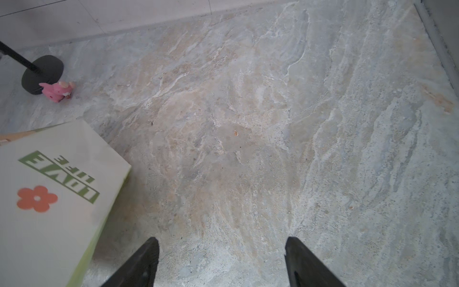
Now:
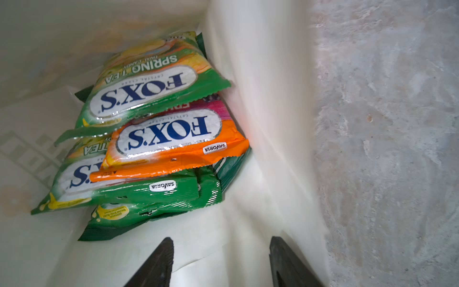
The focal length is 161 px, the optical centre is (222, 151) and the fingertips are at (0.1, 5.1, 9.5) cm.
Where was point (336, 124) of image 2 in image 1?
[214, 147]
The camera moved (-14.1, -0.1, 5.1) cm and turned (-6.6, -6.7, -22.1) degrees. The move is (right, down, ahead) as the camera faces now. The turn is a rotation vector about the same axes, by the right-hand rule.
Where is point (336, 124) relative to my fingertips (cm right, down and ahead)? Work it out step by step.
In image 1: (214, 147)
Lens distortion: small
With the camera's turn undone = (214, 147) rotated by (6.6, 6.7, 22.1) degrees = (238, 130)
Disparity in x = 238 - 336 = -98 px
Pixels from centre = 238 - 222 = 16 px
Depth = (focal length * move right - pixels from centre * move ahead) / disparity = (161 * (-14.1) - 16 * 5.1) / (-98) = (-2270.1 - 81.6) / (-98) = -2351.7 / (-98) = 24.0 cm
Right of the camera ~ 17.0 cm
Down from the camera ~ -3.8 cm
From the fingertips = (right, down, depth) - fingertips = (17.0, -3.8, 24.0) - (0.1, 5.1, 9.5) = (16.9, -8.9, 14.5) cm
Between the fingers? no
